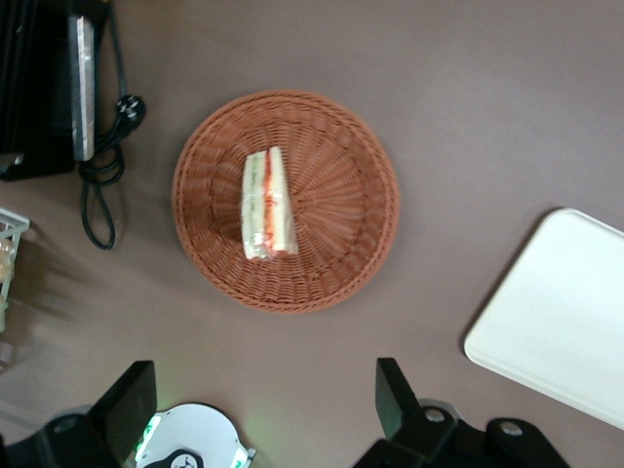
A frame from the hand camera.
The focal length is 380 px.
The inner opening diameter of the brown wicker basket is 27 cm.
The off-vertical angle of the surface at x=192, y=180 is 24°.
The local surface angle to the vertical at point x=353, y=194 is 86°.
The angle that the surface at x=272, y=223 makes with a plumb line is 48°.
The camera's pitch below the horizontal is 74°.
